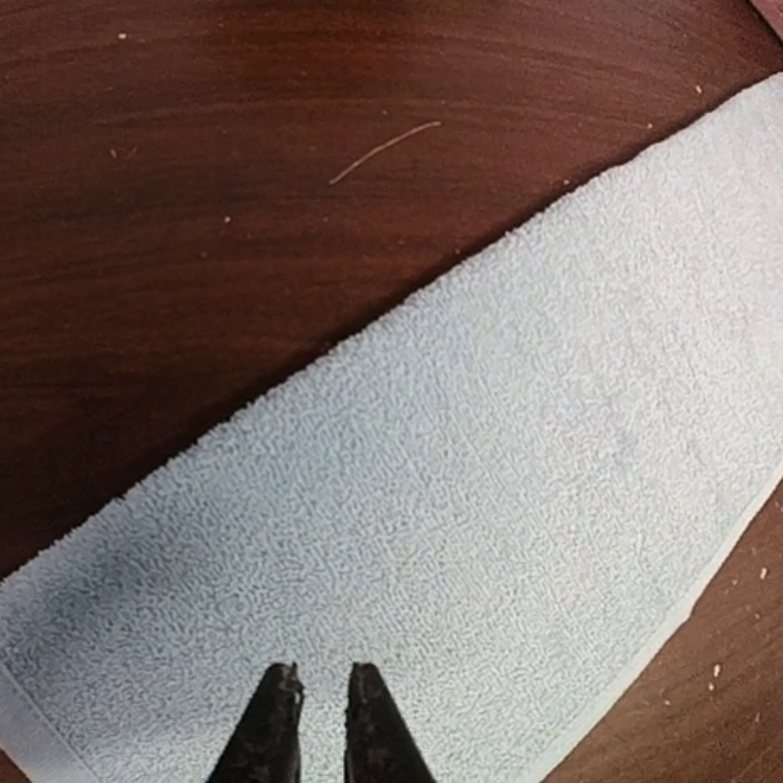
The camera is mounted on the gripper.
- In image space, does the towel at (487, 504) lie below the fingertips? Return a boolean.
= false
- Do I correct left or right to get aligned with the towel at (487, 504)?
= right
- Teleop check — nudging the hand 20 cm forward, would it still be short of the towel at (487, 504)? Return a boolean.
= false
